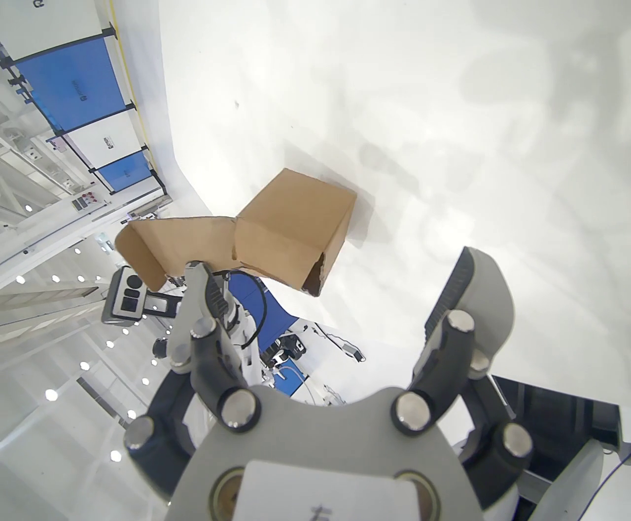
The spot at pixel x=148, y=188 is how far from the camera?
482.3cm
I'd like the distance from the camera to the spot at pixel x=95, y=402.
390.4cm
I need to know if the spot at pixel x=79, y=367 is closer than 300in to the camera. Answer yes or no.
yes
